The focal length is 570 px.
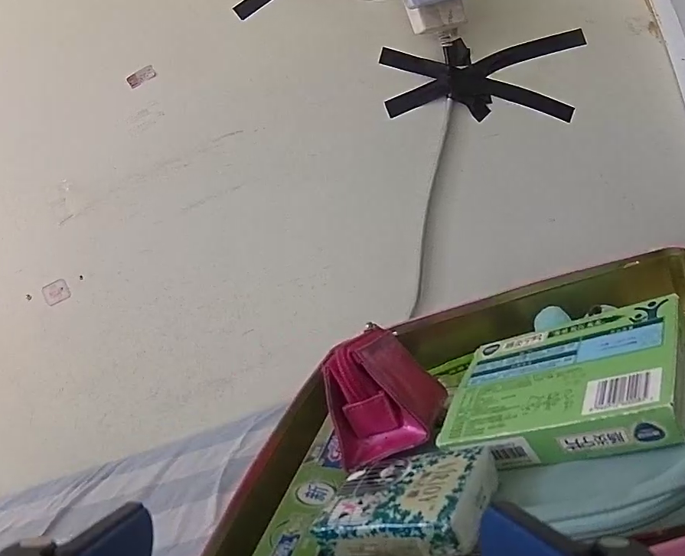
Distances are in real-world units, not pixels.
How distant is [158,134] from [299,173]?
156 millimetres

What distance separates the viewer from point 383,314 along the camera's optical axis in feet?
1.996

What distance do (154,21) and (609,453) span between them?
1.883 feet

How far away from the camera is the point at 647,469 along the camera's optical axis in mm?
196

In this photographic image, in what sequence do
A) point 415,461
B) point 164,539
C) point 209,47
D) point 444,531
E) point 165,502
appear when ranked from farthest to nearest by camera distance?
point 209,47, point 165,502, point 164,539, point 415,461, point 444,531

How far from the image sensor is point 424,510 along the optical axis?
20.7cm

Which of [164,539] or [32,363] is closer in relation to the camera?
[164,539]

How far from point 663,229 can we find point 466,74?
29.1 centimetres

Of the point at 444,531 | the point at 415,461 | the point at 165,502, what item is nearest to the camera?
the point at 444,531

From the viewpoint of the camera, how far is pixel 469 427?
0.852 ft

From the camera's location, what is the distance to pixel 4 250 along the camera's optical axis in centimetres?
58.5

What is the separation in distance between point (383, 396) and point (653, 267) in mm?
255

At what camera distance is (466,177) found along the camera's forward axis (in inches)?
23.04

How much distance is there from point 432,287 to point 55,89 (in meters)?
0.472

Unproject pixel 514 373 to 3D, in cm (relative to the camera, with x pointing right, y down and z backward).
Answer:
(8.7, 4.6, -27.3)

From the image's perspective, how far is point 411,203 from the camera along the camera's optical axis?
58.9 centimetres

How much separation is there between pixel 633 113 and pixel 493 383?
0.468 metres

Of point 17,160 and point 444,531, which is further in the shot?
point 17,160

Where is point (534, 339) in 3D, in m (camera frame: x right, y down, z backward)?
(0.101, 0.030, -0.287)

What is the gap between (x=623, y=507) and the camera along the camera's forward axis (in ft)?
0.614

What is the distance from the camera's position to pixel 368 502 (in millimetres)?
230

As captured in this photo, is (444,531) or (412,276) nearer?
(444,531)

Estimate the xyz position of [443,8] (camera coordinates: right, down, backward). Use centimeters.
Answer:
(10.0, -27.2, -51.6)
